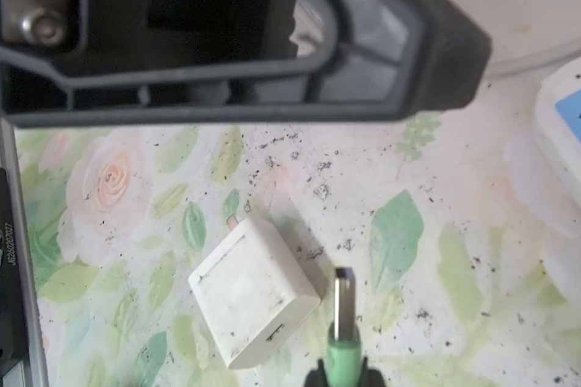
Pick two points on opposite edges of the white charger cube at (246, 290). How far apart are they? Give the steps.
Real span ≈ 6.1 cm
Edges: (217, 246), (281, 342)
Span in the image = √((281 − 217)² + (342 − 246)²) = 115 px
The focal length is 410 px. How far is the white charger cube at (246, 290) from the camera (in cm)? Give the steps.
Depth = focal length × real span ÷ span in the image = 410 × 6.1 ÷ 115 = 21.7 cm
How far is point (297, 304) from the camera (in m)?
0.22
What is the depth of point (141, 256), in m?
0.30
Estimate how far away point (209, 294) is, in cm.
22.9
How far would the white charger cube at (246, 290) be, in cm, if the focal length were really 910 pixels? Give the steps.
Depth = focal length × real span ÷ span in the image = 910 × 6.1 ÷ 115 = 48.3 cm
